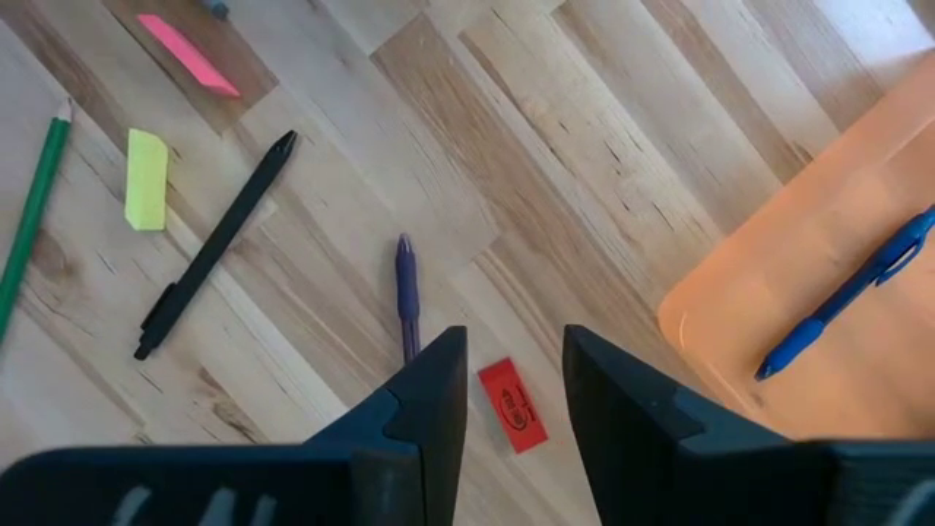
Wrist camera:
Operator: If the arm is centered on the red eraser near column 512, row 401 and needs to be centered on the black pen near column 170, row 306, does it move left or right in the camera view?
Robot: left
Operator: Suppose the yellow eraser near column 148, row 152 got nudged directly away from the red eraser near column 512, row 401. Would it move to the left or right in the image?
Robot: left
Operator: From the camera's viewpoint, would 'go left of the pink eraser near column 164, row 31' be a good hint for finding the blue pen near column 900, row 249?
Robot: no
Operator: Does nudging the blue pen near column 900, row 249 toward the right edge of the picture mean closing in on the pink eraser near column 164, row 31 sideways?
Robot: no
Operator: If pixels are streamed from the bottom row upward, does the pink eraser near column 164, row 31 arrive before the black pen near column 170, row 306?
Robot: no
